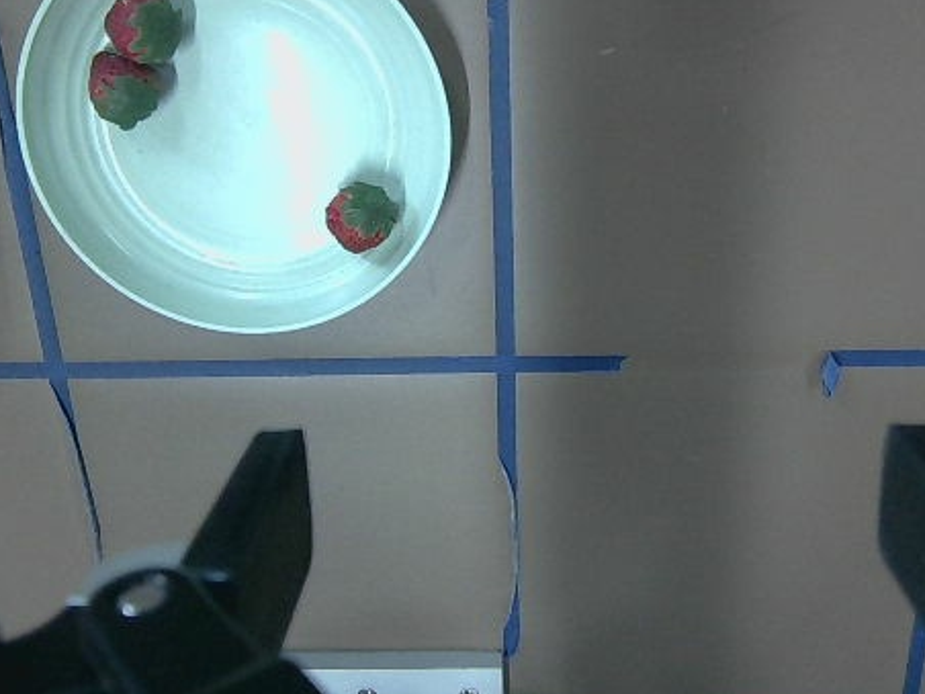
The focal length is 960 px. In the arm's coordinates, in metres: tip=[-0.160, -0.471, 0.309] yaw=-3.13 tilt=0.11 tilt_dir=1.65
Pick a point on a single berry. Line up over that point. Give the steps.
Single berry: at (359, 218)
Spot straight below the gripper: (556, 98)
Error right in the picture ~ -0.092 m
Error up in the picture ~ -0.048 m
Picture right, in the arm's axes = (cos(yaw), sin(yaw)) = (cos(-3.13), sin(-3.13)) = (-1.000, -0.012)
Picture up, in the arm's axes = (-sin(yaw), cos(yaw)) = (0.012, -1.000)
Move = error right * picture right + error up * picture up = -0.092 * (-1.000, -0.012) + (-0.048) * (0.012, -1.000) = (0.091, 0.049) m
Target = tip + move = (-0.160, -0.471) + (0.091, 0.049) = (-0.069, -0.422) m
Length of the move = sqrt(0.091**2 + 0.049**2) = 0.103 m
Lined up already (within 0.02 m)? 0.103 >= 0.02, so no
